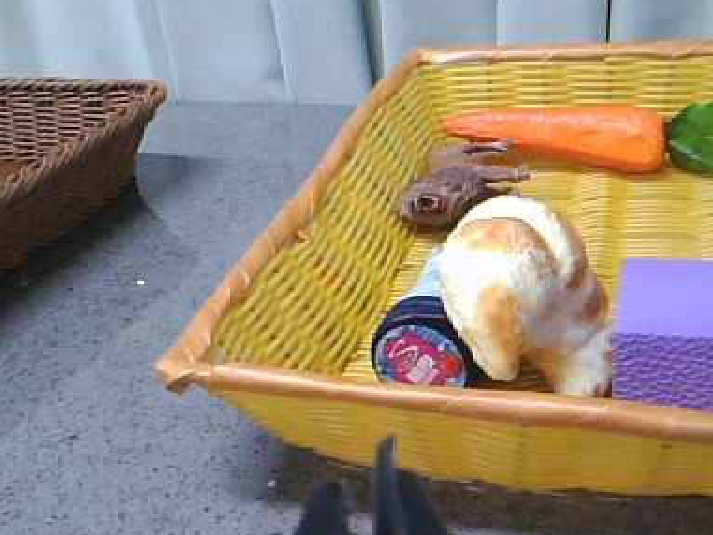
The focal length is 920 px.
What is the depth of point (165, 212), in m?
0.633
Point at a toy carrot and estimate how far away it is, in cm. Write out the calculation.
Pixel: (609, 135)
Opposite edges: (598, 166), (600, 106)
Apparent span = √((600 - 598)² + (166 - 106)²) = 60 px
Physical span ≈ 3.7 cm
Depth = focal length × physical span / apparent span = 920 × 3.7 / 60 = 56.7 cm
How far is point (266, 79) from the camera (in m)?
0.835
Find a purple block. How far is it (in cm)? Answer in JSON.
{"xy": [704, 328], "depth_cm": 32.3}
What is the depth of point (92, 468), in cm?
39.7
